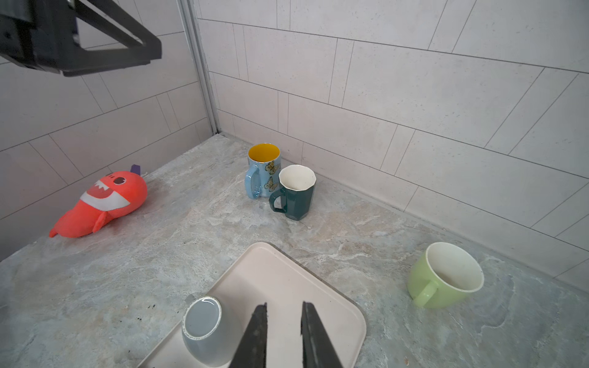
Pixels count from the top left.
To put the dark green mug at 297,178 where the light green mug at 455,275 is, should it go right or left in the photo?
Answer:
right
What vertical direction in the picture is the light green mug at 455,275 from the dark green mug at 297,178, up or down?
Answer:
down
